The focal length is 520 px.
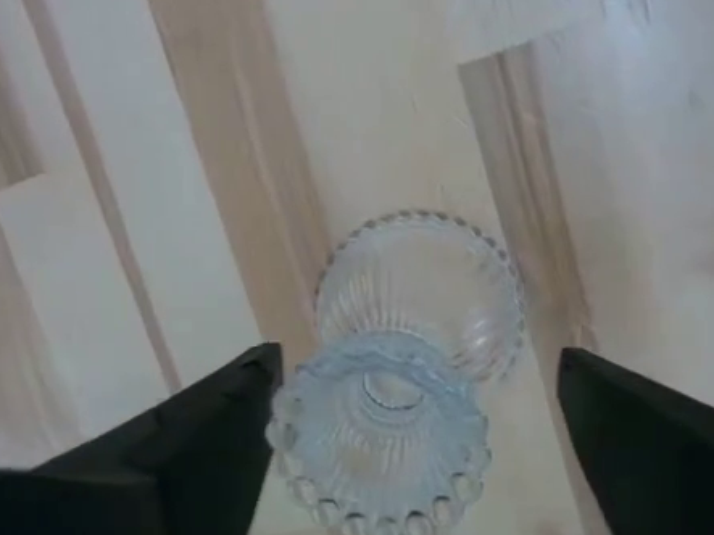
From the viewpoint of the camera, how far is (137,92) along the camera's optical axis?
0.584ft

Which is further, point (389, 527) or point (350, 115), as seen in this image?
point (350, 115)

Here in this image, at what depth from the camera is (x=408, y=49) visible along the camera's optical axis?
0.156 m

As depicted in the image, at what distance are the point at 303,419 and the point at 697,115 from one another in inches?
5.27

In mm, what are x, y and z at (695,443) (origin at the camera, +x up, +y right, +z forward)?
(-23, 44, 65)

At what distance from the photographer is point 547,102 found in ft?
0.490

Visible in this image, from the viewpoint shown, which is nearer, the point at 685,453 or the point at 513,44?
the point at 685,453

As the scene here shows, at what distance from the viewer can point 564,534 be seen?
16.6 cm

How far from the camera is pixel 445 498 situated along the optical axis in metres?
0.104

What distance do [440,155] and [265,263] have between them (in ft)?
0.224

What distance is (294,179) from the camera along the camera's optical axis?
171mm

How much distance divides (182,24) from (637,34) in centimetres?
13.8

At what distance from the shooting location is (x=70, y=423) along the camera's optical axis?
0.205 metres

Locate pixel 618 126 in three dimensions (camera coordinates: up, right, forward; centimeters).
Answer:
(4.0, 7.5, 14.6)

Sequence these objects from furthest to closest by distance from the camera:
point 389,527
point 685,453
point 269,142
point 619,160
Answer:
point 269,142, point 619,160, point 389,527, point 685,453

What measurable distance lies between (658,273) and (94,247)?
189 mm

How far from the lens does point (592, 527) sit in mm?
163

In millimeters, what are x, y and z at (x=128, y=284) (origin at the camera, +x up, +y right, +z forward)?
(-6, -83, 190)

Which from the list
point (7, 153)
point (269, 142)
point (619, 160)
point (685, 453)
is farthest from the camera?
point (7, 153)

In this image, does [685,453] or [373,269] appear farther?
[373,269]

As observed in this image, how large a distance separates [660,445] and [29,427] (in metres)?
0.226

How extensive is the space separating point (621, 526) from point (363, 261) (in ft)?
0.345

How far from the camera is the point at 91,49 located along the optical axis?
0.178m
